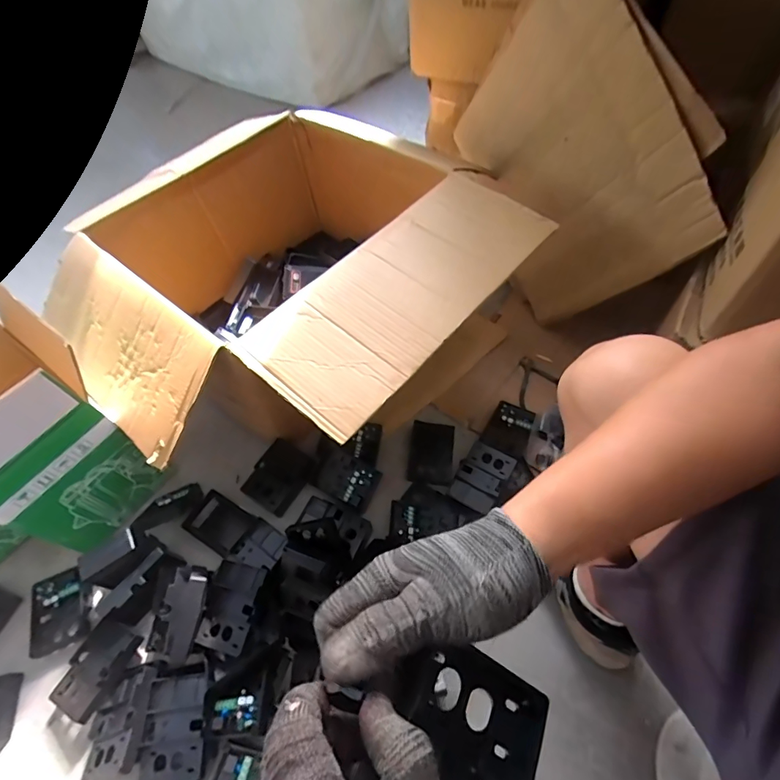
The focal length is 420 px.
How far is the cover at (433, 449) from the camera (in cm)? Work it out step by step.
Opposite edges: (431, 422), (431, 485)
True size ≈ 13.0 cm
Size in the image = 485 - 422 = 63 px
Distance = focal length · true size / size in the image = 420 · 13.0 / 63 = 86.7 cm
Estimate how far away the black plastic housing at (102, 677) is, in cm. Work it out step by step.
Opposite edges: (126, 626), (64, 713)
True size ≈ 17.3 cm
Size in the image = √((126 - 64)² + (713 - 626)²) = 107 px
Distance = focal length · true size / size in the image = 420 · 17.3 / 107 = 67.9 cm
